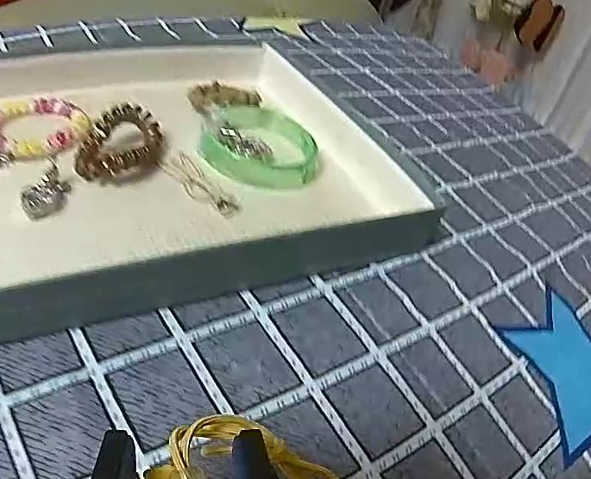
What depth does the camera see the spot at pixel (403,159) at, in millimeters?
Answer: Depth: 309 millimetres.
Estimate the camera's range to the spot at pixel (522,74). [millimeters]
Answer: Around 2222 millimetres.
depth from camera for the spot at pixel (533,51)
[millimeters]
Answer: The spot at pixel (533,51) sits about 2125 millimetres away.
Does the gap between the lens and the spot at pixel (144,365) exceed 500 millimetres?
Answer: Nope
